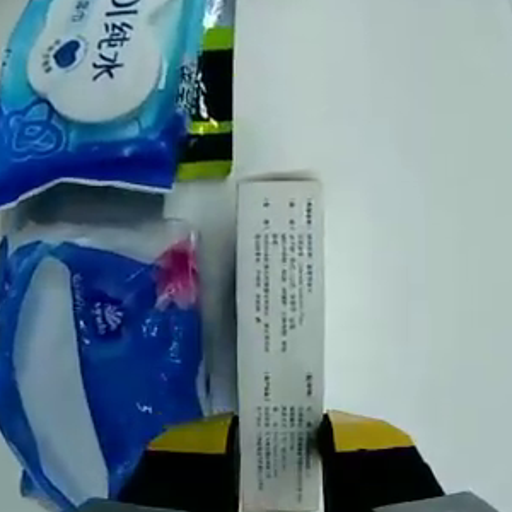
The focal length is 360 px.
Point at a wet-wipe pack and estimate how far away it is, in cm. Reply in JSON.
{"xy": [94, 60], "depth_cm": 13.1}
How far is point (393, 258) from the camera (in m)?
0.183
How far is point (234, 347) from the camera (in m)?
0.169
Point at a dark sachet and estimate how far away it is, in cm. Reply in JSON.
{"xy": [210, 86], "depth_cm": 17.2}
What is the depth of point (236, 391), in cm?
16.7
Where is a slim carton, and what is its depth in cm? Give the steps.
Location: (280, 340)
Endpoints: (238, 345), (323, 345)
Span in pixels = 323 - 238 = 85 px
Real span ≈ 2.6 cm
Depth = focal length * real span / span in pixels = 360 * 2.6 / 85 = 11.0 cm
